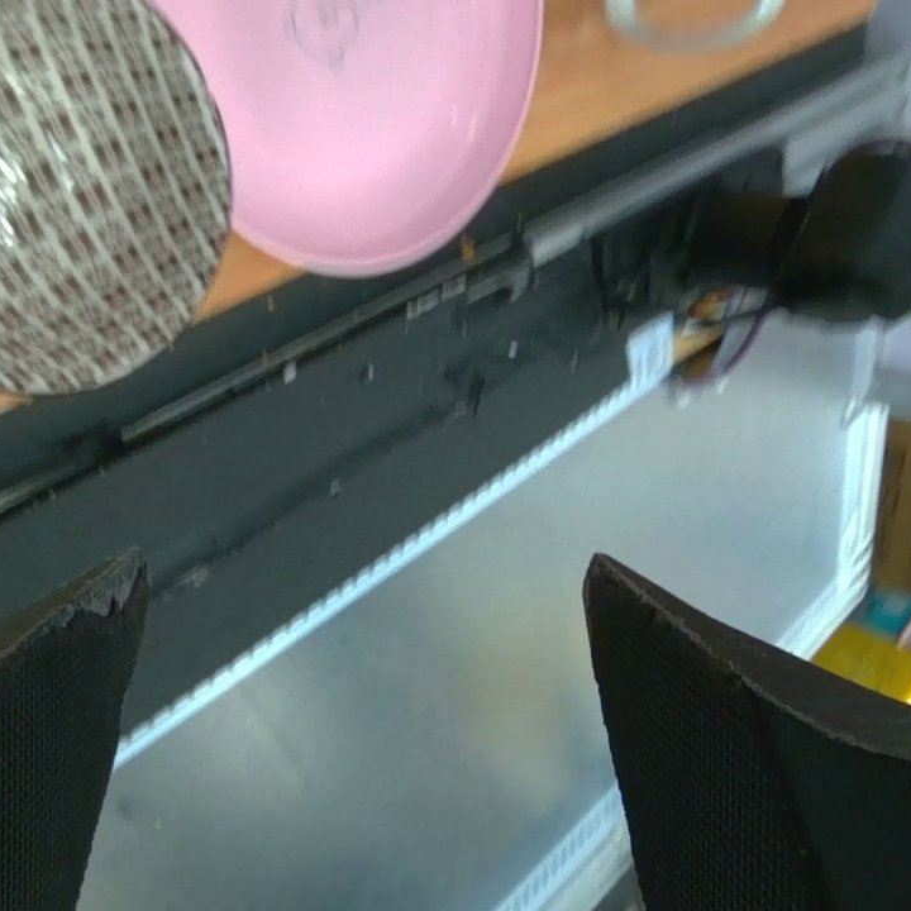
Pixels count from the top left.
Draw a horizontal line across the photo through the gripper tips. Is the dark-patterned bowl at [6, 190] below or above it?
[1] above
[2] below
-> [1]
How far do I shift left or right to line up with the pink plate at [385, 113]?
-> right: 6 millimetres
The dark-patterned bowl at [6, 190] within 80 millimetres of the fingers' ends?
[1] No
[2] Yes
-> [1]
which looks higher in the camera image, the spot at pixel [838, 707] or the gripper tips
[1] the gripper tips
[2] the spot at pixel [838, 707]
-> [1]
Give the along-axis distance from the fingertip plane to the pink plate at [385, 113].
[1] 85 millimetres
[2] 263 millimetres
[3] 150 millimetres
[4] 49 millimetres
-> [2]
